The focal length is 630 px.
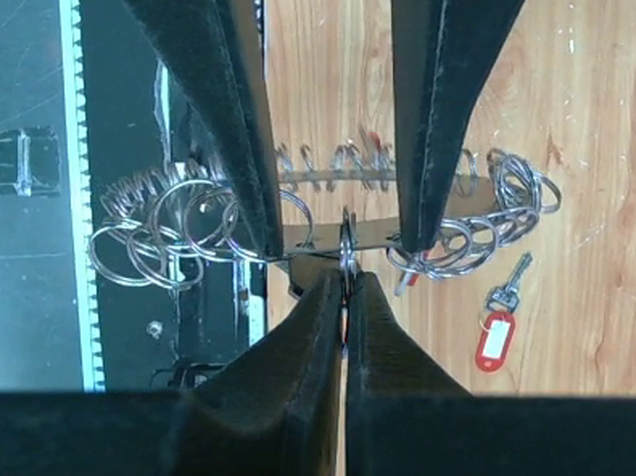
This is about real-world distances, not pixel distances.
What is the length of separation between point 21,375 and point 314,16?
32.8cm

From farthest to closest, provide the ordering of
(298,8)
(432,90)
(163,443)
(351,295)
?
(298,8) > (351,295) > (432,90) > (163,443)

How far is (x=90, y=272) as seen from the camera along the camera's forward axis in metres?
0.453

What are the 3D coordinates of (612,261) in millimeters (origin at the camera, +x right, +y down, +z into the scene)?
(218, 18, 448)

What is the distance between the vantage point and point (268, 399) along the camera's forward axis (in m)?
0.077

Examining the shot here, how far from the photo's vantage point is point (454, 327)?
460 millimetres

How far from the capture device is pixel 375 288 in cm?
13.2

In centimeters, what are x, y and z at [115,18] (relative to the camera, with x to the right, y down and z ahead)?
(-13.1, -14.3, 41.2)

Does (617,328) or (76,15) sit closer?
(76,15)

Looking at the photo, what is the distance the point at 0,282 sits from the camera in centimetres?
45.6

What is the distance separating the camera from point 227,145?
0.363 ft

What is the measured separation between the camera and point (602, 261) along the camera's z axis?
448mm

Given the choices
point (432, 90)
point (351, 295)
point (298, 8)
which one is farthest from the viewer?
point (298, 8)

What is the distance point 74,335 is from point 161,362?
2.51 inches

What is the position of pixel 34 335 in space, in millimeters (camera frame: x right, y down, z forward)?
(-199, 68, 465)

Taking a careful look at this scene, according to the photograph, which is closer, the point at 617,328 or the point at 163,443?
the point at 163,443

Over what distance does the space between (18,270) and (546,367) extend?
38.8 cm

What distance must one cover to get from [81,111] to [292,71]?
143 millimetres

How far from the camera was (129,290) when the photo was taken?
454mm

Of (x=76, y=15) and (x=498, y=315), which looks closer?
(x=76, y=15)

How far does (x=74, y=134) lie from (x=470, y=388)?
0.336 meters

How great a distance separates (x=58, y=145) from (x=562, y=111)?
0.346 metres

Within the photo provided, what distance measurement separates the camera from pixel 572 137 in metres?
0.427
